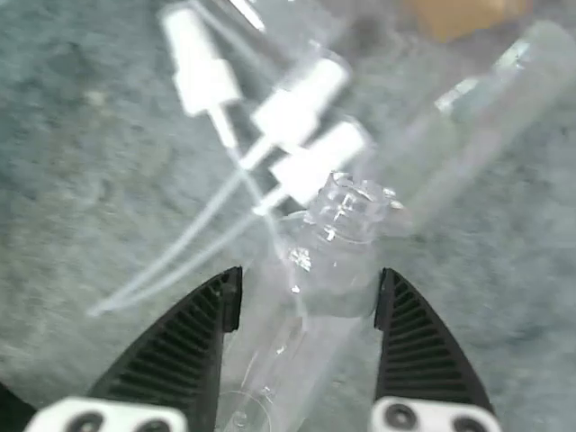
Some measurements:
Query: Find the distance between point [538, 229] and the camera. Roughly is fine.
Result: About 21 cm.
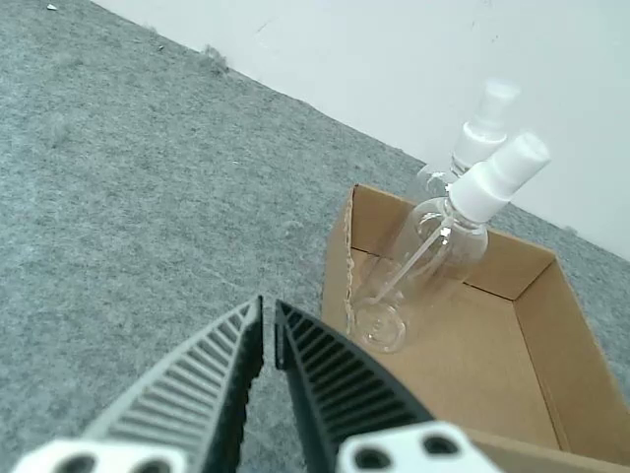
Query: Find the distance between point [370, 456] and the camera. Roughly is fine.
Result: About 7 cm.
